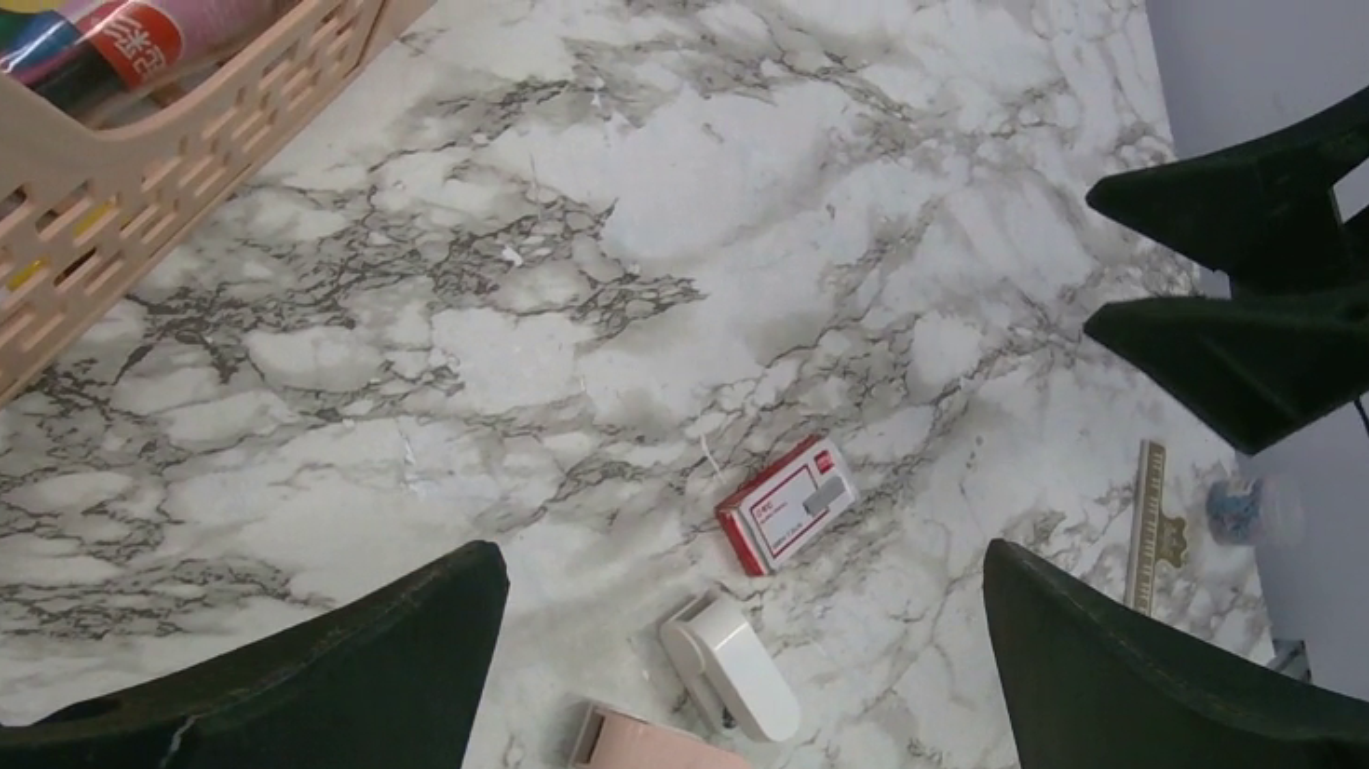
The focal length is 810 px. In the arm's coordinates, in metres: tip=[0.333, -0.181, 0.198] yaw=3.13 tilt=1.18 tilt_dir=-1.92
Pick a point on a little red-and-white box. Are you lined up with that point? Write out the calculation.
Little red-and-white box: pixel (775, 512)
Spot straight below the gripper: (435, 583)
Error right in the picture ≈ 0.143 m
Error up in the picture ≈ 0.034 m
Picture right, in the arm's axes = (cos(yaw), sin(yaw)) = (cos(3.13), sin(3.13)) = (-1.000, 0.012)
Picture up, in the arm's axes = (-sin(yaw), cos(yaw)) = (-0.012, -1.000)
Move = error right × picture right + error up × picture up = 0.143 × (-1.000, 0.012) + 0.034 × (-0.012, -1.000) = (-0.143, -0.032) m
Goal = tip + move = (0.333, -0.181) + (-0.143, -0.032) = (0.190, -0.213) m
Length of the move = √((-0.143)² + (-0.032)²) = 0.147 m
Lined up (within 0.02 m)? 0.147 ≥ 0.02, so no
